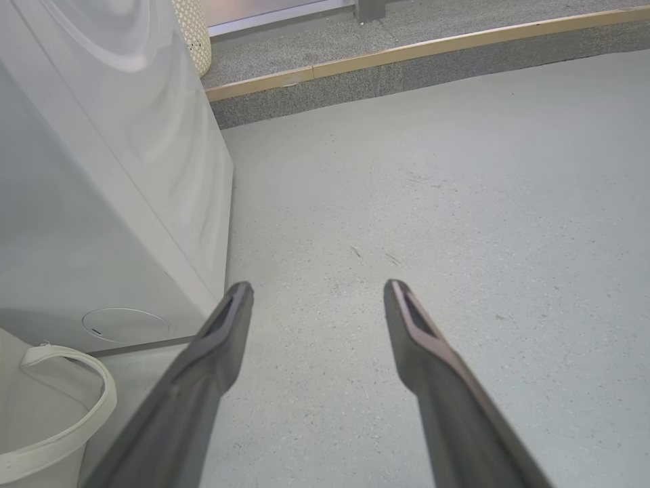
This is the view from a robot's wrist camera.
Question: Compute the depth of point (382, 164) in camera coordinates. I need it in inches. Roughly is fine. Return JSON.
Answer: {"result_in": 28}

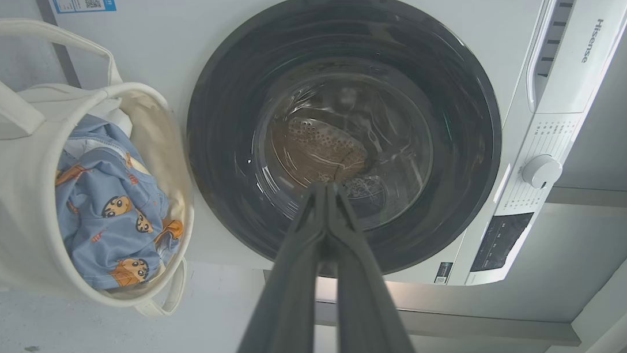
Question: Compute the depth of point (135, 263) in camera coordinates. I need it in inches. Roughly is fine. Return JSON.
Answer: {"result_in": 15}

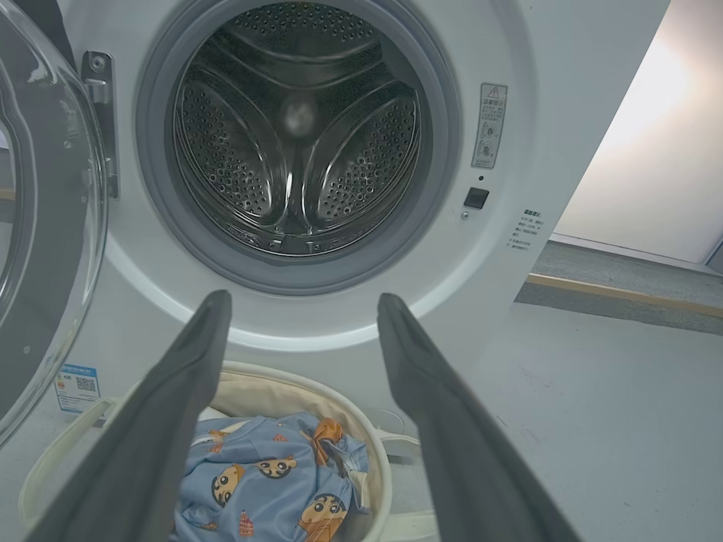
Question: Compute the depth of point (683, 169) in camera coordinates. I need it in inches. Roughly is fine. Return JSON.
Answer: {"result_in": 53}

